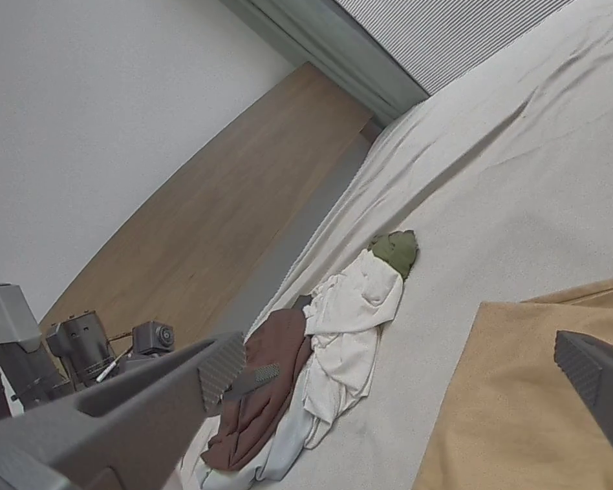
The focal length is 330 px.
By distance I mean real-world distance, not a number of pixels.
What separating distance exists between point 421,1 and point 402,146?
0.59 metres

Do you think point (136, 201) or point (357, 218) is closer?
point (357, 218)

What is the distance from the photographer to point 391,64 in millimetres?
1161

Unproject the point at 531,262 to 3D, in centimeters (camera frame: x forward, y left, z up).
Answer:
(29.7, -22.7, -2.7)

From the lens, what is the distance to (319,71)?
1.35 metres

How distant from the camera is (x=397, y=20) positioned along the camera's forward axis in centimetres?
107.8

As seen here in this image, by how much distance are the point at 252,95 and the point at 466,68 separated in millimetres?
870

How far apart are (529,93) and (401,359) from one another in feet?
1.73

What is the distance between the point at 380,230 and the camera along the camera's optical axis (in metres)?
0.69

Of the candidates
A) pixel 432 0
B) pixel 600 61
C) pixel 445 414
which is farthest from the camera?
pixel 432 0

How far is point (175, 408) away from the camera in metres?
0.08

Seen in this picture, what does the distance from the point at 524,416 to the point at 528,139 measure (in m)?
0.41

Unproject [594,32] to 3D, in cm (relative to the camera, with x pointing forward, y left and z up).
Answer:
(39.2, -53.5, 39.0)

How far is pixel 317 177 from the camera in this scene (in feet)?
4.08

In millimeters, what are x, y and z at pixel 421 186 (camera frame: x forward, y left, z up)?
(649, -231, 115)

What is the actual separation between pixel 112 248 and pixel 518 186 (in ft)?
3.47

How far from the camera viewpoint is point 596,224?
0.787ft

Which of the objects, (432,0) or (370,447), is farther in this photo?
(432,0)

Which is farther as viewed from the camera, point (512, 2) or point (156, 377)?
point (512, 2)

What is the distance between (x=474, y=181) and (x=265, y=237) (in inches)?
30.20

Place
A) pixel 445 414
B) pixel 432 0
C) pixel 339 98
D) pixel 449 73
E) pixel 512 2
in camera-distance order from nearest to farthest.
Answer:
pixel 445 414
pixel 512 2
pixel 432 0
pixel 449 73
pixel 339 98

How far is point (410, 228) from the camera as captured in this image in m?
0.59

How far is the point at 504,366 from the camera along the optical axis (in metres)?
0.23
